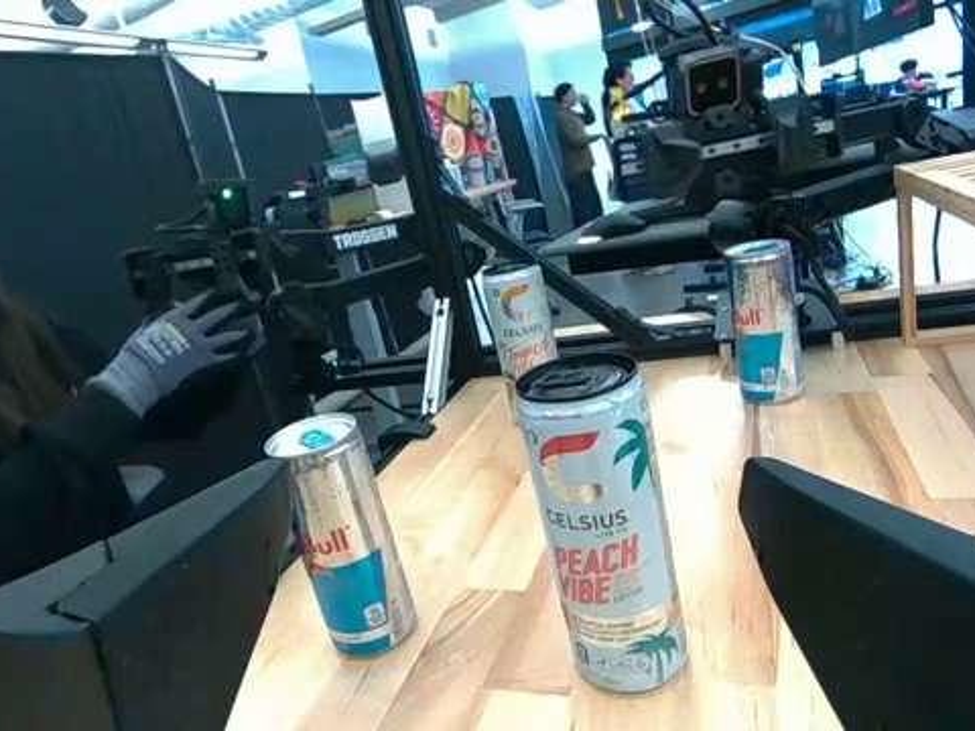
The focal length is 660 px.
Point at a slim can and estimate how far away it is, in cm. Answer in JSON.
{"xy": [581, 394], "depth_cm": 27.1}
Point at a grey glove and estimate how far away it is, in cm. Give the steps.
Pixel: (189, 342)
Opposite edges: (109, 391), (239, 313)
Span in pixels = sqrt((239 - 109)^2 + (391 - 313)^2) = 152 px
Physical span ≈ 13.8 cm
Depth = focal length * physical span / span in pixels = 660 * 13.8 / 152 = 59.9 cm
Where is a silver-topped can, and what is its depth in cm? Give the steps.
Pixel: (762, 277)
Opposite edges: (757, 242), (774, 400)
Span in pixels = sqrt((774 - 757)^2 + (400 - 242)^2) = 159 px
Physical span ≈ 13.7 cm
Depth = focal length * physical span / span in pixels = 660 * 13.7 / 159 = 56.9 cm
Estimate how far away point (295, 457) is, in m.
0.344
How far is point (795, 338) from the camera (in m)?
0.559
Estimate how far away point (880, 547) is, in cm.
7.6
